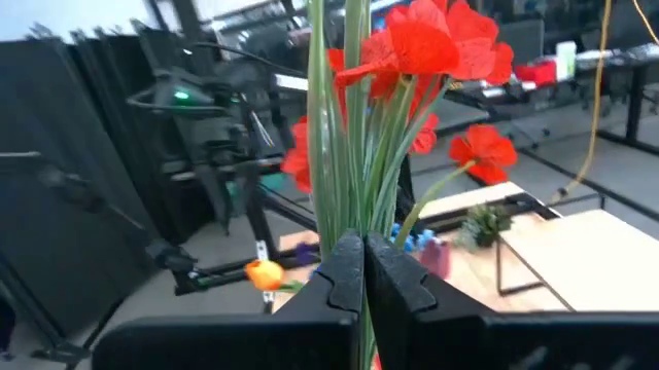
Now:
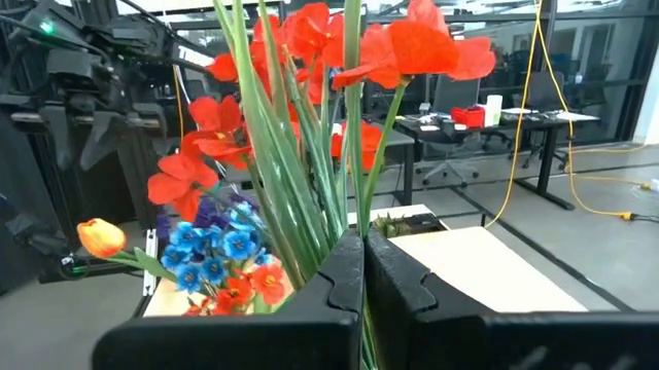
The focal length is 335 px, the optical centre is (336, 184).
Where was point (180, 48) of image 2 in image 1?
[276, 76]
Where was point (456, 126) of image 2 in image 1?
[524, 86]
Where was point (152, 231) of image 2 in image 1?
[261, 243]
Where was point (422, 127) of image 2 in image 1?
[485, 93]
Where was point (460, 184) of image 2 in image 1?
[531, 145]
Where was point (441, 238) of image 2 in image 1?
[558, 227]
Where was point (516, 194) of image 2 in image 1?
[601, 148]
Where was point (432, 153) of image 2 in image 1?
[496, 117]
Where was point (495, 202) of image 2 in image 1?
[576, 161]
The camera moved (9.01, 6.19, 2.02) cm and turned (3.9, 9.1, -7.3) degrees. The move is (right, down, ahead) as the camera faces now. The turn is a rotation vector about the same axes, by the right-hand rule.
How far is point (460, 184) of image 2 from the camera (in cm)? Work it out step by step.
Same point in image 1: (531, 145)
Lens distortion: small
Corrected for the turn = (531, 145) rotated by (-3.9, -9.1, 7.3) degrees = (467, 190)
Disparity in x = 467 - 460 = 7 px, too small to triangulate
Estimated depth ≈ 347.9 cm
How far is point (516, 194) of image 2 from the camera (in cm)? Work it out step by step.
Same point in image 1: (601, 148)
Lens distortion: small
Corrected for the turn = (601, 148) rotated by (-3.9, -9.1, 7.3) degrees = (524, 201)
Disparity in x = 524 - 516 = 8 px, too small to triangulate
Estimated depth ≈ 319.6 cm
